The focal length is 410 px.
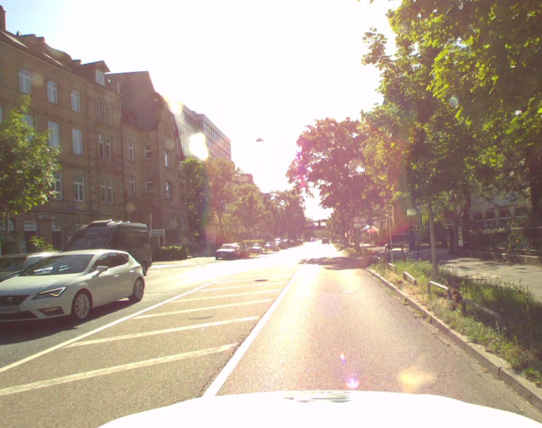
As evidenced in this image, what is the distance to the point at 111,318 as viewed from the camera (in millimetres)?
8193

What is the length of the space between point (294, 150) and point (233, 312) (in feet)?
101

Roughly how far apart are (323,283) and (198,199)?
5156cm

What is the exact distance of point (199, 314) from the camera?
8229 millimetres

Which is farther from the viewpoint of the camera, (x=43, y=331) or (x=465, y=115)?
(x=43, y=331)

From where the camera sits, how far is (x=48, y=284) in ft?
28.3

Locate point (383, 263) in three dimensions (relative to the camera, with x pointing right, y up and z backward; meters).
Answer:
(4.82, -2.09, -17.11)

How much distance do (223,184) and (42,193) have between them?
46.9m

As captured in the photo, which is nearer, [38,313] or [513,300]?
[513,300]

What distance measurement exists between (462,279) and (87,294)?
8537mm

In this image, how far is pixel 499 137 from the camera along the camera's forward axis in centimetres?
521

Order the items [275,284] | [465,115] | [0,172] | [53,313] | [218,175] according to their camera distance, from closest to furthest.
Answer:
[465,115], [53,313], [275,284], [0,172], [218,175]

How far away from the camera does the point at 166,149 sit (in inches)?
1901

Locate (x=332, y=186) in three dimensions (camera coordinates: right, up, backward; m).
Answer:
(5.16, 2.21, -33.39)

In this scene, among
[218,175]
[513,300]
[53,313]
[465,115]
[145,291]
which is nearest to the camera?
[465,115]

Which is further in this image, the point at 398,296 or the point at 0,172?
the point at 0,172

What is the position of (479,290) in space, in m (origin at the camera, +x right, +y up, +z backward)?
(4.12, -1.49, -7.69)

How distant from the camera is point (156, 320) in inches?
312

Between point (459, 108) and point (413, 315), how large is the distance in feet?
13.4

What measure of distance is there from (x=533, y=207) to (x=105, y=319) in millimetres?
18801

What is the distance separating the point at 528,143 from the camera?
484cm

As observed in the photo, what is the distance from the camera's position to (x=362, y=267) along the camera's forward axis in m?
19.1

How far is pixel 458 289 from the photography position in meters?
8.69
